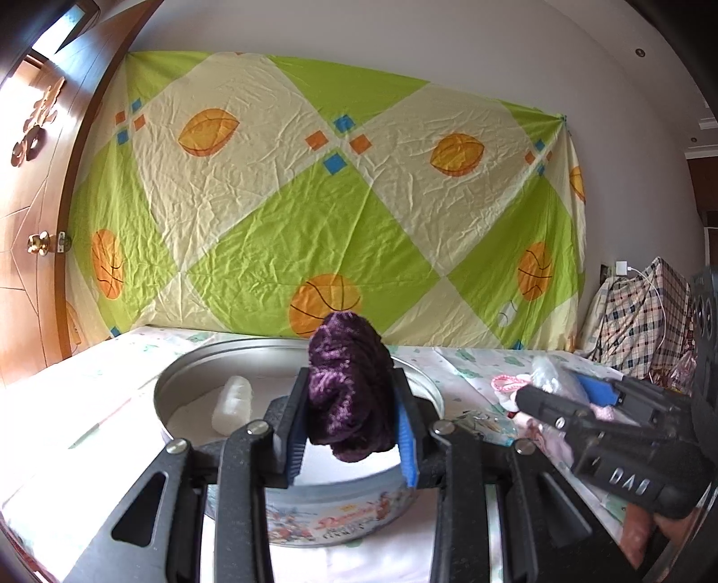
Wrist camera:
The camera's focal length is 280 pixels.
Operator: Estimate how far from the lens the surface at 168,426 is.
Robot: It's about 0.197 meters away.
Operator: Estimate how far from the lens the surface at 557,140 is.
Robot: It's about 0.548 meters away.
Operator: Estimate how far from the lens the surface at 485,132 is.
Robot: It's about 0.524 meters away.
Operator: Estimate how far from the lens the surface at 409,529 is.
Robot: It's about 0.145 meters away.
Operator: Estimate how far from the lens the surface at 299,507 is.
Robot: It's about 0.115 meters away.
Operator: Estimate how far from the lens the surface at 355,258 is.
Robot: It's about 0.539 meters away.
